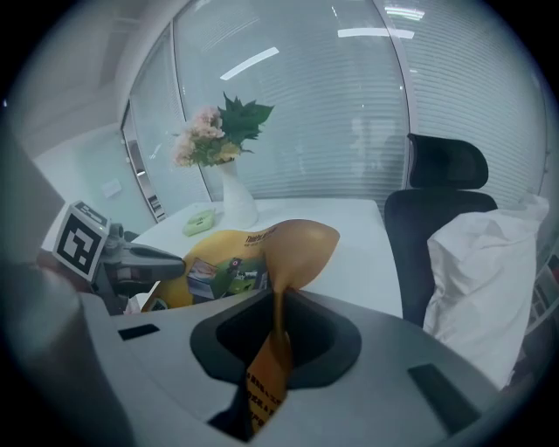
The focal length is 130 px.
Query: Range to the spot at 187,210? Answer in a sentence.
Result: The camera's distance to the spot at 187,210 comes out to 77.7 cm.
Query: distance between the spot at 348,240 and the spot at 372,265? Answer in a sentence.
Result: Between the spot at 348,240 and the spot at 372,265, the distance is 7.9 cm.
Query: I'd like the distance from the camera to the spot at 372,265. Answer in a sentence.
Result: Seen from the camera, the spot at 372,265 lies at a depth of 20.1 cm.
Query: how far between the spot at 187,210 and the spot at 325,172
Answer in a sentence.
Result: The straight-line distance between the spot at 187,210 and the spot at 325,172 is 86.0 cm.
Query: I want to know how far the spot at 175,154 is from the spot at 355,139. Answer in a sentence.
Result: The spot at 355,139 lies at a distance from the spot at 175,154 of about 53.0 cm.
